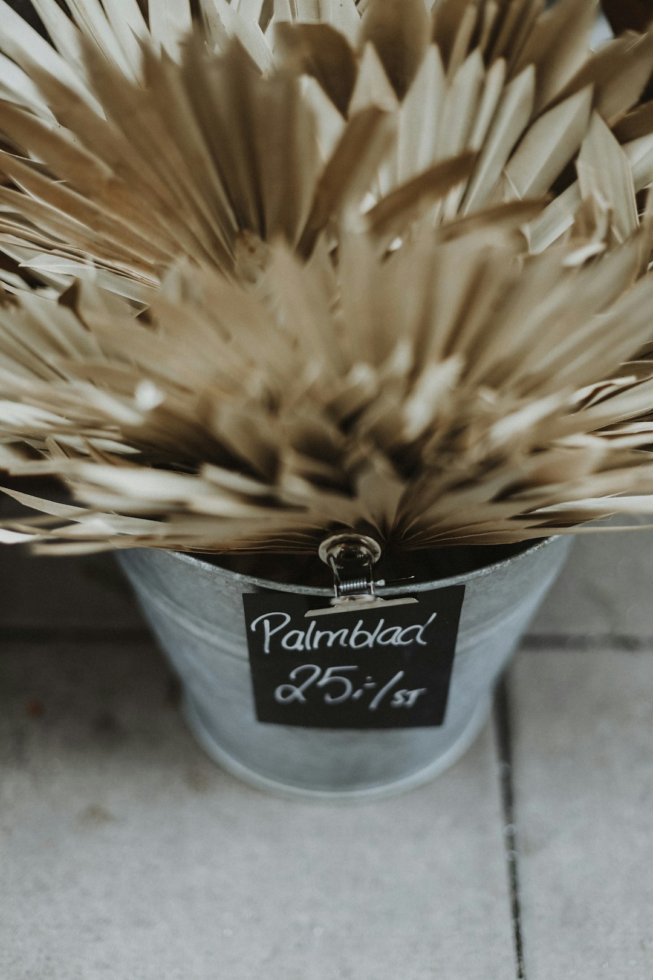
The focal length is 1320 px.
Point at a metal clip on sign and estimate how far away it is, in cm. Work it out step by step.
Position in the image: (354, 574)
Endpoints: (340, 534), (365, 610)
Size in pixels = sqrt((365 - 340)**2 + (610 - 534)**2) = 80 px
Physical size ~ 4.3 cm
Distance = focal length * physical size / size in pixels = 1320 * 4.3 / 80 = 71.0 cm
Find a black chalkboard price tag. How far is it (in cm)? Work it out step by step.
Position in the image: (352, 662)
Endpoints: (251, 662), (452, 660)
Size in pixels = sqrt((452 - 251)**2 + (662 - 660)**2) = 201 px
Physical size ~ 12.2 cm
Distance = focal length * physical size / size in pixels = 1320 * 12.2 / 201 = 80.1 cm
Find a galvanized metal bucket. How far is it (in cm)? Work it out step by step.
Position in the image: (311, 752)
Endpoints: (178, 670), (507, 662)
Size in pixels = sqrt((507 - 178)**2 + (670 - 662)**2) = 329 px
Physical size ~ 21.9 cm
Distance = focal length * physical size / size in pixels = 1320 * 21.9 / 329 = 87.9 cm
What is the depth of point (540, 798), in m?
0.966
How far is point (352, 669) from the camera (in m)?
0.804
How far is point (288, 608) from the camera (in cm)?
74.2
